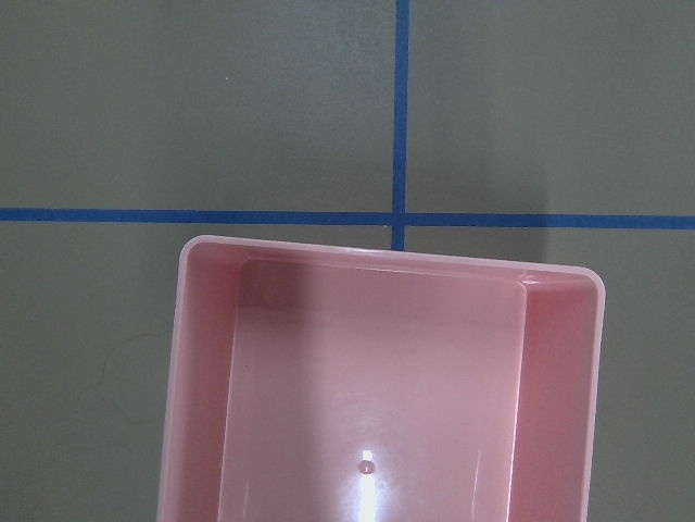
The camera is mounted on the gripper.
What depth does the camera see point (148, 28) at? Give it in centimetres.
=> around 40.3 centimetres
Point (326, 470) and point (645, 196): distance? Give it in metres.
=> around 0.326 metres
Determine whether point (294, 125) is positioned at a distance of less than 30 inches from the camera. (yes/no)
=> yes
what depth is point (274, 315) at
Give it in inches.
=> around 15.5 inches
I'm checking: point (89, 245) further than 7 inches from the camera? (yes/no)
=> yes
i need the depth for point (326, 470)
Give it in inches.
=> around 15.4 inches
